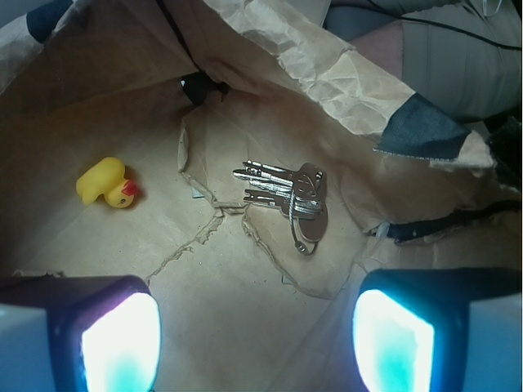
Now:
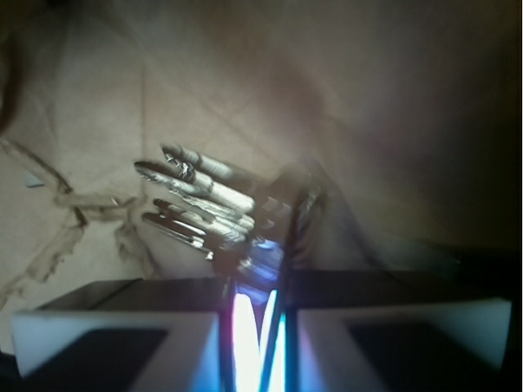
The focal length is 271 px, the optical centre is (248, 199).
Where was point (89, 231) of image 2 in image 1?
[225, 219]
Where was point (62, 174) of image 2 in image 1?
[212, 192]
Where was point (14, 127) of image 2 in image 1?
[188, 169]
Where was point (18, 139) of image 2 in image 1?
[190, 174]
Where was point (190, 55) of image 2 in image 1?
[272, 133]
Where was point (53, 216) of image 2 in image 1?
[207, 212]
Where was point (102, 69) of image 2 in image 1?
[227, 140]
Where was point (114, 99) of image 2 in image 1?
[234, 154]
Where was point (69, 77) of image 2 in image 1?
[211, 144]
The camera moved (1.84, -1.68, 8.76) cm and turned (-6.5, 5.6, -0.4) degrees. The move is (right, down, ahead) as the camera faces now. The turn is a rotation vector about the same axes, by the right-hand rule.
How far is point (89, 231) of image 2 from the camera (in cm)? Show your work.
In image 1: (225, 219)
Lens distortion: small
Without the rotation = (225, 219) rotated by (6.5, -5.6, 0.4) degrees = (198, 188)
Disparity in x = 198 - 89 = 109 px
Pixels from centre = 198 - 248 = -50 px
Depth = (focal length × move right - pixels from centre × move ahead) / disparity = (271 × 1.84 - (-50) × 8.76) / 109 = (498.64 - (-438)) / 109 = 936.64 / 109 = 8.6 cm
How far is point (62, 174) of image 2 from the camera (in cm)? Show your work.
In image 1: (212, 192)
Lens distortion: too large to triangulate
Depth ≈ 8.4 cm
